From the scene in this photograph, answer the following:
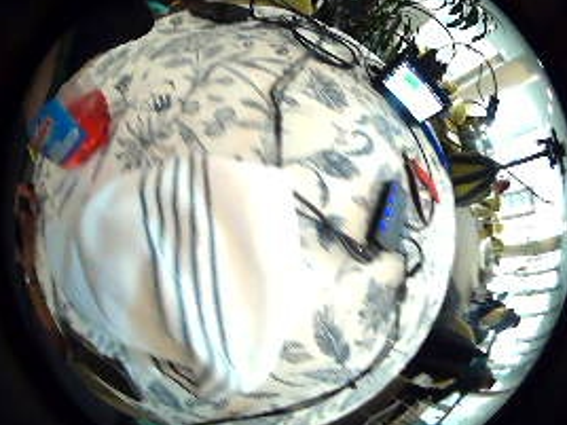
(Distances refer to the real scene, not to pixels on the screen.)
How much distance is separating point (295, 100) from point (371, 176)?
136mm

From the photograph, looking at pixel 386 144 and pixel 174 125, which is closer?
pixel 174 125

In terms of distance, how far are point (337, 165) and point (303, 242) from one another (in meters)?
0.094

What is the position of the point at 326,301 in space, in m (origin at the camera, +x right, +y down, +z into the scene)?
(0.044, 0.092, 0.148)

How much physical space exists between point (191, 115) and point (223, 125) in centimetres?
3.7

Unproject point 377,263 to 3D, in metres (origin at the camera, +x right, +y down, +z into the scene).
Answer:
(0.114, 0.063, 0.171)

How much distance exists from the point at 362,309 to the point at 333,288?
0.057m

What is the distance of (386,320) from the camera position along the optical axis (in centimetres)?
16.7

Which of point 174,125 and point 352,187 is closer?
point 174,125

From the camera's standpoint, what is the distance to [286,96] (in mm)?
168

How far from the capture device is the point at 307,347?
135mm

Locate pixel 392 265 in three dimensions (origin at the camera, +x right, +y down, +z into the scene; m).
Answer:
(0.143, 0.071, 0.178)

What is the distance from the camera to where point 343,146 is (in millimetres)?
179

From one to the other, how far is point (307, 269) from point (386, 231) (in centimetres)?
10.2

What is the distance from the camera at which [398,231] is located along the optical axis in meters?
0.170

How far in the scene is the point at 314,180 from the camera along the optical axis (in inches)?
6.34

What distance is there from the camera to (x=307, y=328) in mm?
139

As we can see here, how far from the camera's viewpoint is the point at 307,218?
0.503ft

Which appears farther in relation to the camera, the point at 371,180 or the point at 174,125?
the point at 371,180

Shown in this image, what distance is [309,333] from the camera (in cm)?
13.8

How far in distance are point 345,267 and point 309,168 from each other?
0.370ft
